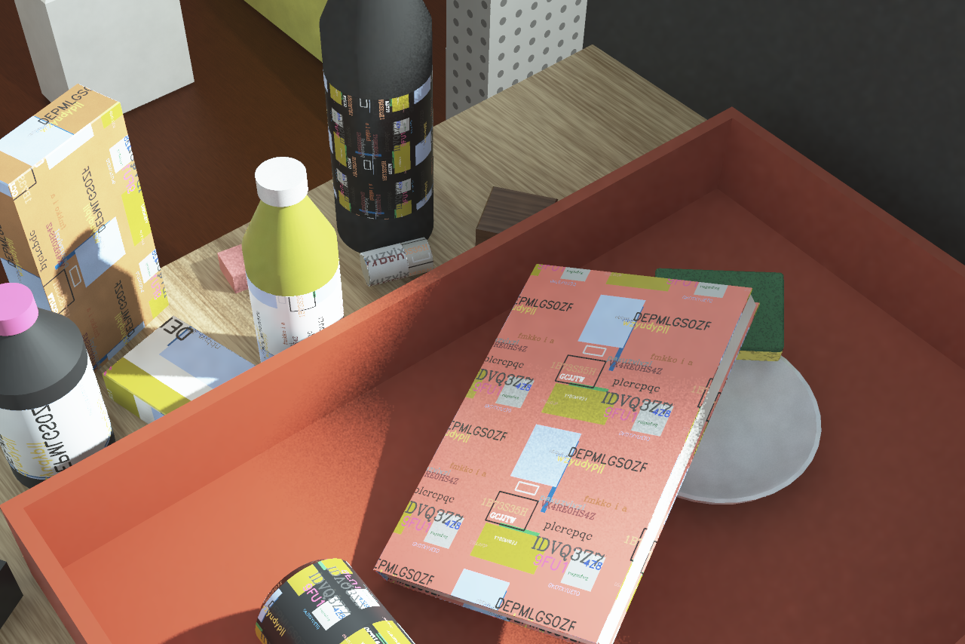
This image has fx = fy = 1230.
The battery @ (x=396, y=262) appears at a camera distance of 910 mm.
Relative to the camera, the bottle @ (x=289, y=260) sits at a depth of 746 mm.
A string stretched from the block @ (x=234, y=268) to the book @ (x=571, y=449) would measure 318 mm.
